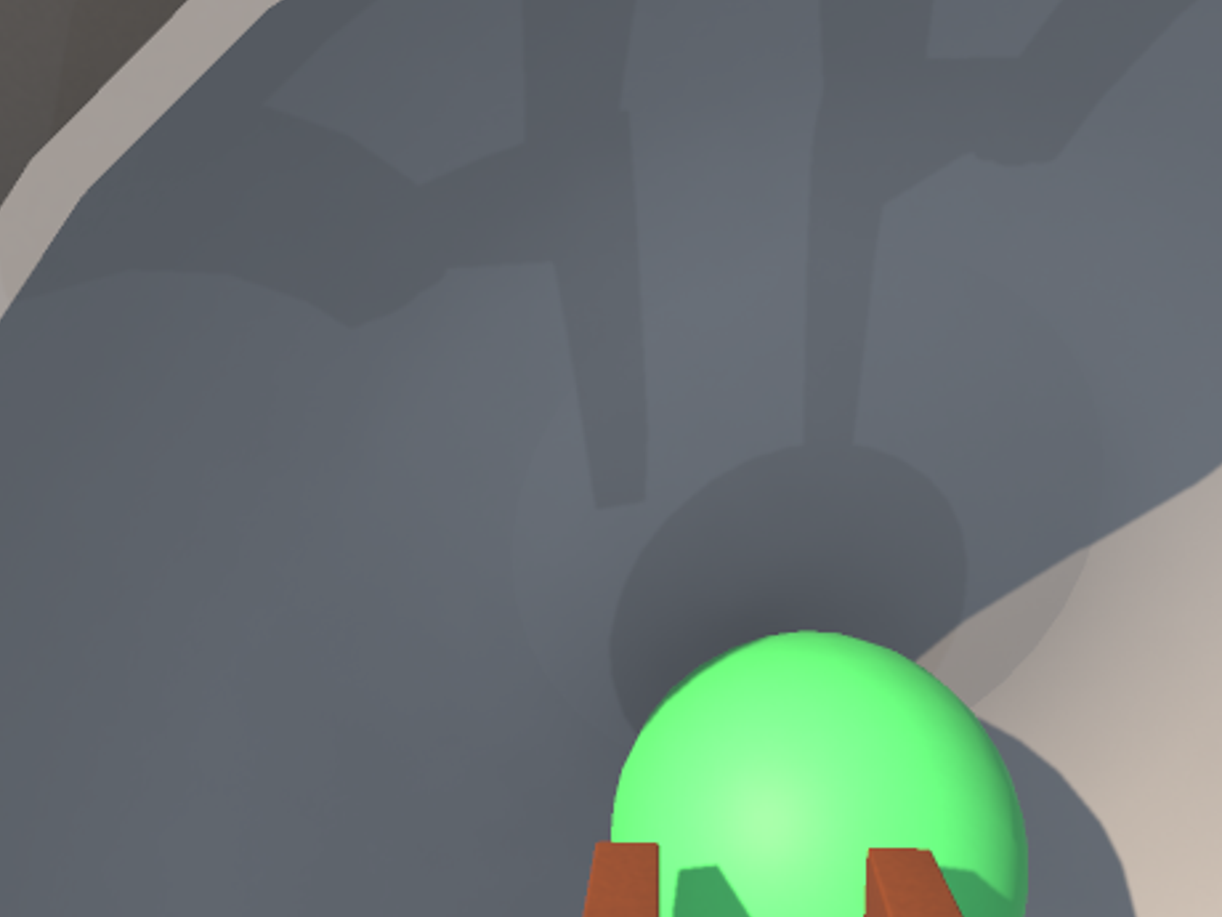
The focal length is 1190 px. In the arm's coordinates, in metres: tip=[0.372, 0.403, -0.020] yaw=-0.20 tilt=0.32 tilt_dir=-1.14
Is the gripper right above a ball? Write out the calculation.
Ball: at (806, 804)
Going straight down, the gripper lands at: (736, 827)
Gap right in the image ≈ 0.006 m
Gap up in the image ≈ 0.003 m
Image right, in the arm's axes = (cos(yaw), sin(yaw)) = (cos(-0.20), sin(-0.20)) = (0.980, -0.199)
Image up, in the arm's axes = (-sin(yaw), cos(yaw)) = (0.199, 0.980)
Move = gap right · image right + gap up · image up = 0.006 · (0.980, -0.199) + 0.003 · (0.199, 0.980) = (0.006, 0.002) m
Target = tip + move = (0.372, 0.403) + (0.006, 0.002) = (0.378, 0.405) m
Length of the move = √(0.006² + 0.002²) = 0.006 m
Lined up (within 0.02 m)? 0.006 < 0.02, so yes
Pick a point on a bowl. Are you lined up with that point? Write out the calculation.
Bowl: at (896, 320)
Going straight down, the gripper lands at: (736, 827)
Gap right in the image ≈ 0.024 m
Gap up in the image ≈ 0.036 m
Image right, in the arm's axes = (cos(yaw), sin(yaw)) = (cos(-0.20), sin(-0.20)) = (0.980, -0.199)
Image up, in the arm's axes = (-sin(yaw), cos(yaw)) = (0.199, 0.980)
Move = gap right · image right + gap up · image up = 0.024 · (0.980, -0.199) + 0.036 · (0.199, 0.980) = (0.031, 0.031) m
Target = tip + move = (0.372, 0.403) + (0.031, 0.031) = (0.403, 0.434) m
Length of the move = √(0.031² + 0.031²) = 0.044 m
Lined up (within 0.02 m)? 0.044 ≥ 0.02, so no
